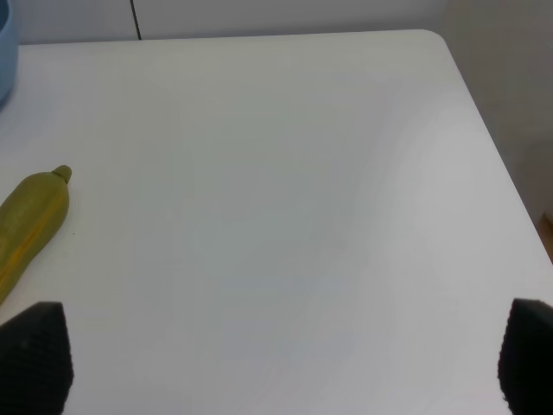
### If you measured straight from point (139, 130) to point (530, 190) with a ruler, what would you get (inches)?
approximately 36.8 in

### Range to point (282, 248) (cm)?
approximately 47.7 cm

